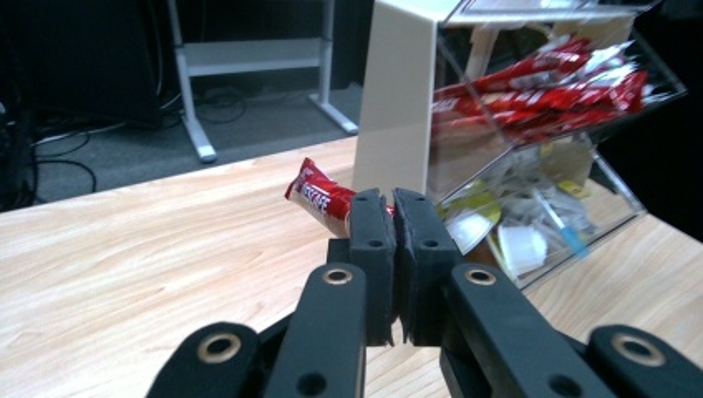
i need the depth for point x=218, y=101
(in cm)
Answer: around 204 cm
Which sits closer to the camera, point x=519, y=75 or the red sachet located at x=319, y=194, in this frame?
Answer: the red sachet located at x=319, y=194
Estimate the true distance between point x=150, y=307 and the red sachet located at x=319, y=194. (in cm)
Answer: around 25 cm
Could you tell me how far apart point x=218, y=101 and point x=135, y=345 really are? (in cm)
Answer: around 196 cm
